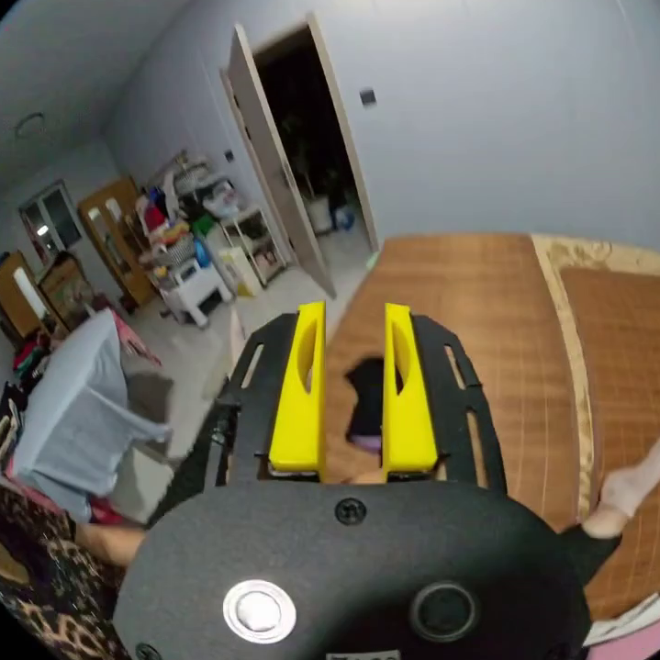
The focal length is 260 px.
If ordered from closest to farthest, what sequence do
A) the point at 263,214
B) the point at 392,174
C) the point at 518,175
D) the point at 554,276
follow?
the point at 554,276, the point at 518,175, the point at 392,174, the point at 263,214

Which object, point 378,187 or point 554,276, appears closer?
point 554,276

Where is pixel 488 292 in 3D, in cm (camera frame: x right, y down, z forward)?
(64.5, -15.0, 91.6)

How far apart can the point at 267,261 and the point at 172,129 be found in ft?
8.208

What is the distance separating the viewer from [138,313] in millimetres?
4598

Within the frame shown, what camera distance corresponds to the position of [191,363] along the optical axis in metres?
2.743

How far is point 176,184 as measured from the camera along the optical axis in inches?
102.50

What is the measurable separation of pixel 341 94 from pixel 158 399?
3.406 m

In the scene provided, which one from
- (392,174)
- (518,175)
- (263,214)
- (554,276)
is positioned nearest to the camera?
(554,276)

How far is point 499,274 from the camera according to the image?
962 millimetres

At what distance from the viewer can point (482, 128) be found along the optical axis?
1211 mm

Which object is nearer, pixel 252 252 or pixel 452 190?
pixel 452 190

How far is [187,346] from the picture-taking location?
302.1 cm

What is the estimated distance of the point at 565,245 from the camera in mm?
933

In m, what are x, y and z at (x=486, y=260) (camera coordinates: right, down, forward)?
(0.747, -0.334, 1.065)

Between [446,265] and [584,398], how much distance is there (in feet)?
2.784

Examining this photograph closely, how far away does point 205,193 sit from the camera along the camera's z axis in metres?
2.660

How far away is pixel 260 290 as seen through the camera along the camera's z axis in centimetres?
327.6

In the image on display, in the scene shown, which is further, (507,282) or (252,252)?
(252,252)

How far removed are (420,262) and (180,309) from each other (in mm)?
2996

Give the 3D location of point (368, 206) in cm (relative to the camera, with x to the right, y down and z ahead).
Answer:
(33.9, -113.2, 219.0)

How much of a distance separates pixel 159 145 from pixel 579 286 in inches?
203.28

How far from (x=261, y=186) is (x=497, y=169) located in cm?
249.4
